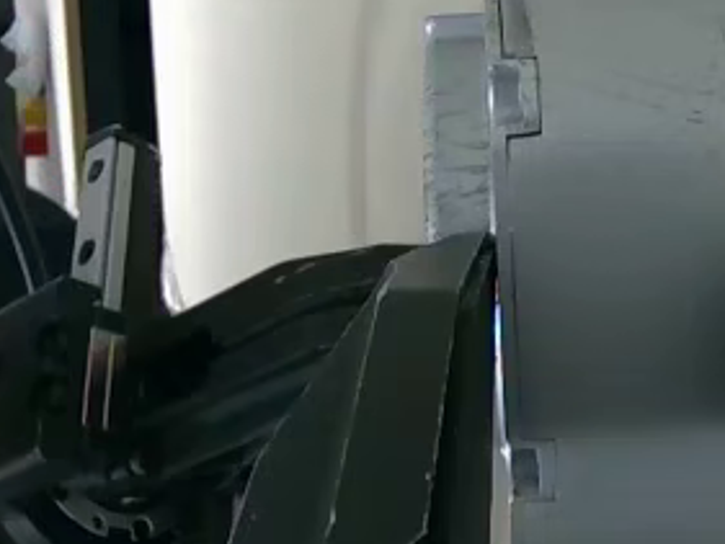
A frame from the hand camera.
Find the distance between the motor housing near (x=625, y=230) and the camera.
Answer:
I'd estimate 8.9 cm.
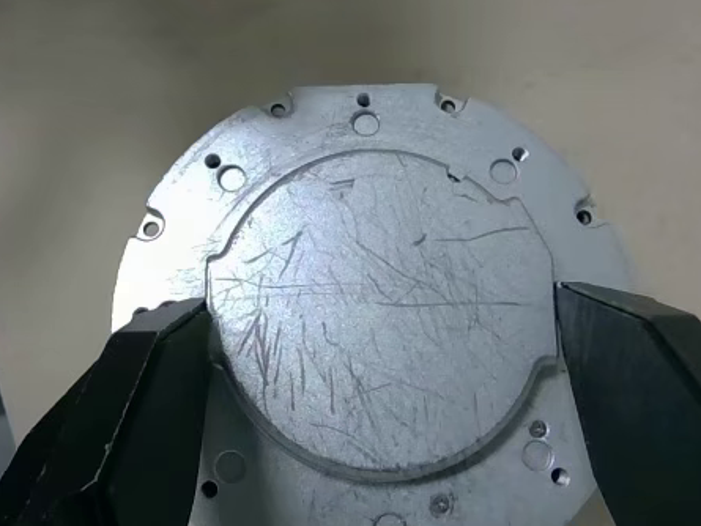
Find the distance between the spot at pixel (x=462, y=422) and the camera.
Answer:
I'd estimate 9.6 cm.
